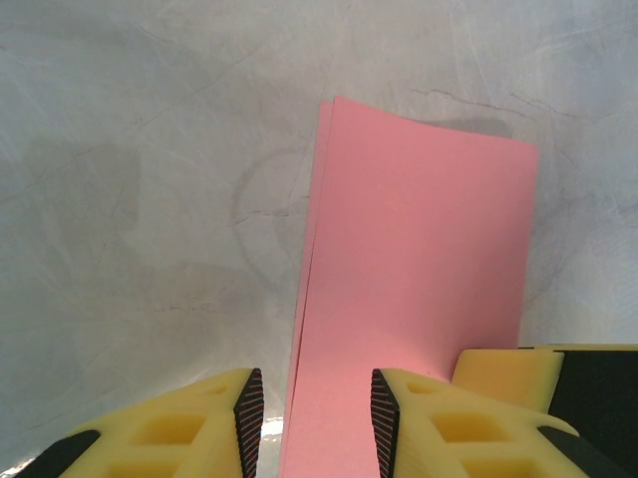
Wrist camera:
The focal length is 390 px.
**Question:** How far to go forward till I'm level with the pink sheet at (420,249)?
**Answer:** Only counting the approach direction, the pink sheet at (420,249) is forward of the fingertip plane by 5.7cm.

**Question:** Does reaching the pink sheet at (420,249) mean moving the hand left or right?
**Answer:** To line up with the pink sheet at (420,249), the gripper must shift right.

